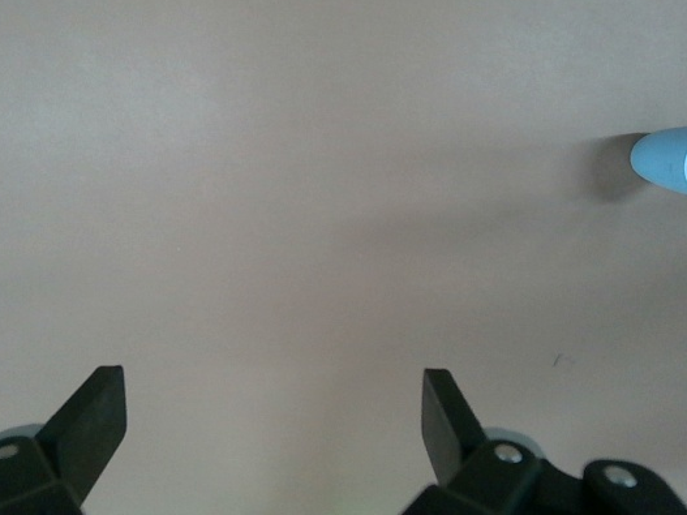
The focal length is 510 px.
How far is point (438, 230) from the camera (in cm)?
61.1
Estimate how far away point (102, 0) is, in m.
0.560
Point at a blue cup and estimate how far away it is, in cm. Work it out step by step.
Pixel: (673, 159)
Edges: (673, 128), (673, 191)
Apparent span = 191 - 128 = 63 px
Real span ≈ 6.9 cm
Depth = focal length × real span / apparent span = 510 × 6.9 / 63 = 55.9 cm
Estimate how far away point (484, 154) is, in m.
0.596
